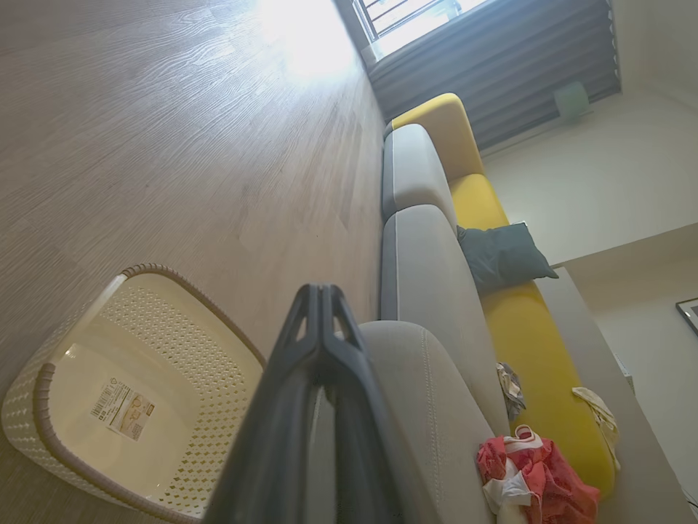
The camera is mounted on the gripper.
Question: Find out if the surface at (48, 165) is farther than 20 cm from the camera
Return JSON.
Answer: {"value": true}

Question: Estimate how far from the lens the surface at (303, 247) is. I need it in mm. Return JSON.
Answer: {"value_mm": 1096}

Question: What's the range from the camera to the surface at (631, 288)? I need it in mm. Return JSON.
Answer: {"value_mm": 2212}

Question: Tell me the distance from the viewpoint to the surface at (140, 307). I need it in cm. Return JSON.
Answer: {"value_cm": 46.7}

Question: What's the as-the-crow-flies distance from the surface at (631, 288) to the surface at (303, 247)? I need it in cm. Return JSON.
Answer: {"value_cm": 217.3}

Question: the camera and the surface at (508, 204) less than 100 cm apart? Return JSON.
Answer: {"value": false}

